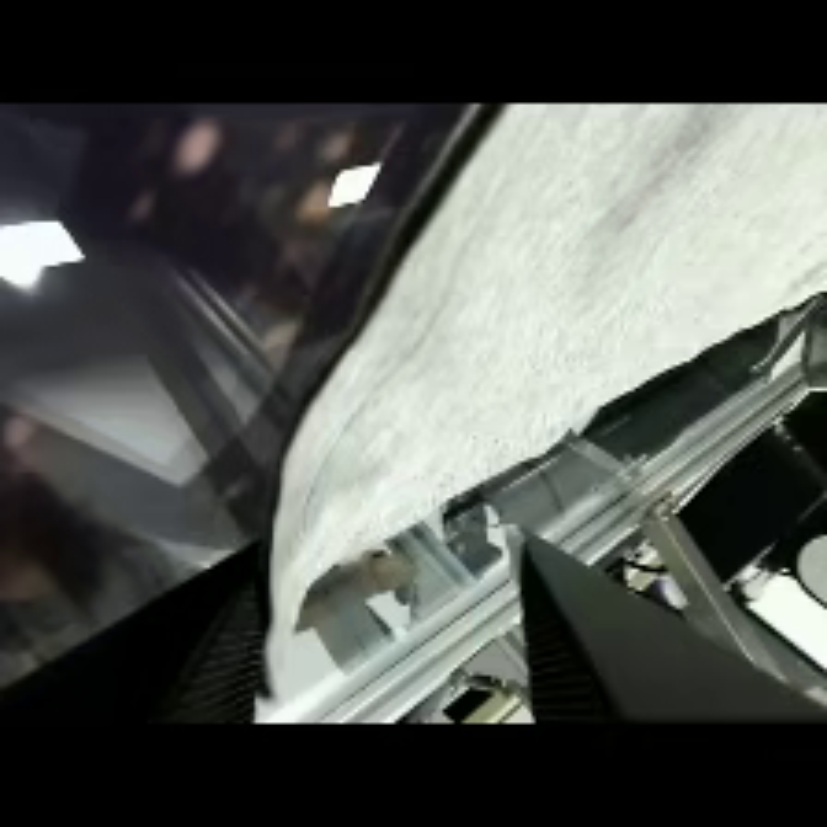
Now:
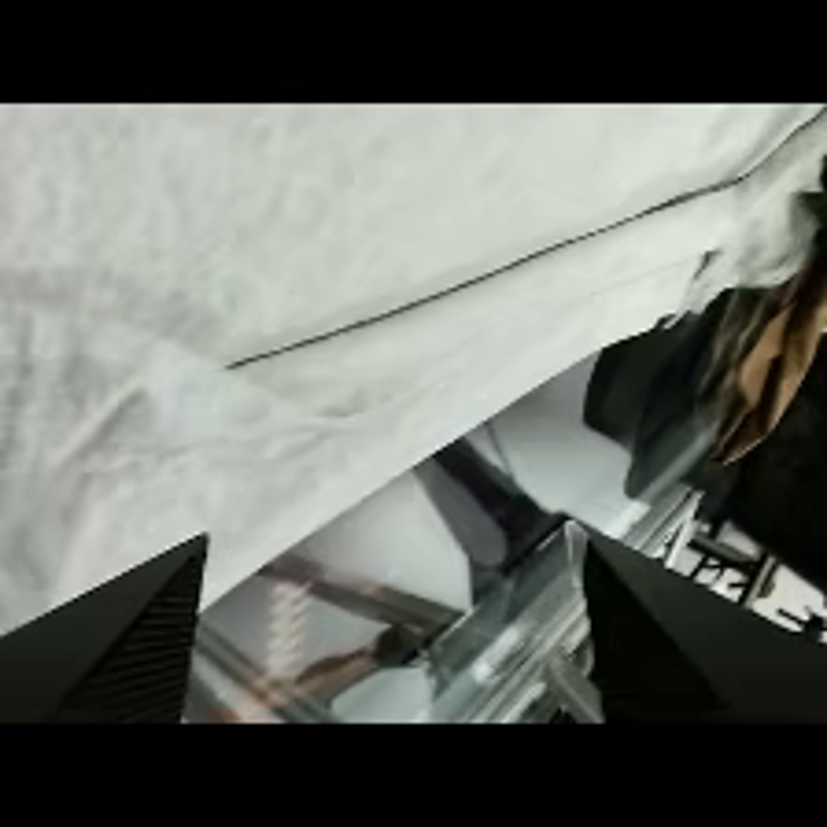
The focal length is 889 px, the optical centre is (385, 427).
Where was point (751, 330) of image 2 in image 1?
out of view
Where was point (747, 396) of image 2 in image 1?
out of view
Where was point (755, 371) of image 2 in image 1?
out of view
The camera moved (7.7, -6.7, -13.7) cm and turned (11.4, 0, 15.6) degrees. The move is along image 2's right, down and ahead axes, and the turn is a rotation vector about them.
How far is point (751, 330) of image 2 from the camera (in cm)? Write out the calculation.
In image 1: out of view, so can't triangulate
Estimated depth ≈ 85.6 cm
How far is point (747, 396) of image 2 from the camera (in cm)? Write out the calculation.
In image 1: out of view, so can't triangulate
Estimated depth ≈ 97.1 cm
